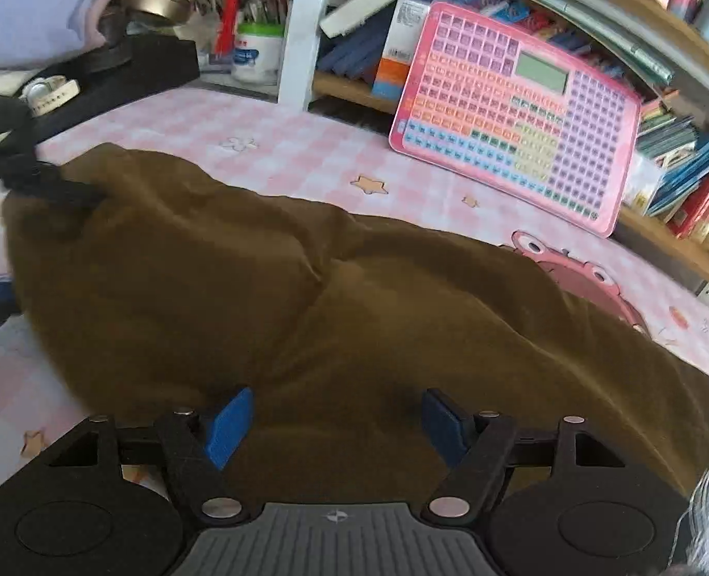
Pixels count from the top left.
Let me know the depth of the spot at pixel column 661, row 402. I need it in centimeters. 20.2 centimeters, roughly.
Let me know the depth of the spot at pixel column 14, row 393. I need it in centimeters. 12.8 centimeters, roughly.
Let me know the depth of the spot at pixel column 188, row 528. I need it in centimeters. 5.0 centimeters, roughly.
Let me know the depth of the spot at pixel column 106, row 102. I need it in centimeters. 37.1 centimeters, roughly.
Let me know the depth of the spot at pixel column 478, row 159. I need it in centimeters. 41.8 centimeters, roughly.
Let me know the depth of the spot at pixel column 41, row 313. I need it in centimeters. 13.7 centimeters, roughly.
